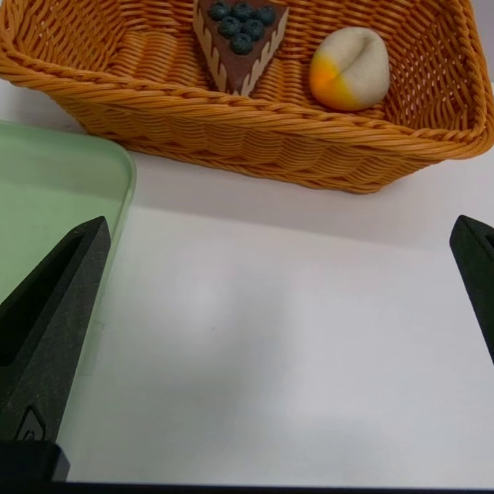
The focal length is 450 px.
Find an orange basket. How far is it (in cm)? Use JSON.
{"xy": [101, 52], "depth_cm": 34.3}
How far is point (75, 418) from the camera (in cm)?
23.1
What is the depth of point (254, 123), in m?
0.239
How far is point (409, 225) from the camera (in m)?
0.323
